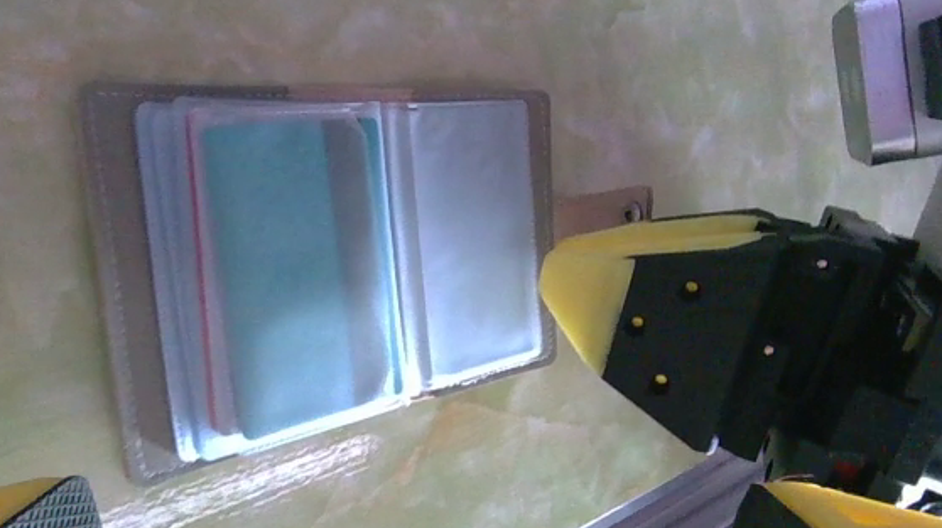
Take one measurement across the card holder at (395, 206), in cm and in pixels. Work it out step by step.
Actual size ≈ 10.3 cm
Edges: (314, 88), (324, 429)
Size in the image = √((324 − 314)² + (429 − 88)²) = 341 px
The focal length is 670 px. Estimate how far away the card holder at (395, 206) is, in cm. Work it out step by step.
Depth = focal length × actual size ÷ size in the image = 670 × 10.3 ÷ 341 = 20.2 cm
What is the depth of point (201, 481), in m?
0.19
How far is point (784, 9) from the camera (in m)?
0.35
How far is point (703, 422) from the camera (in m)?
0.18
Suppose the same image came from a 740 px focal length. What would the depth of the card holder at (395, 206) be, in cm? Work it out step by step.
Depth = focal length × actual size ÷ size in the image = 740 × 10.3 ÷ 341 = 22.4 cm
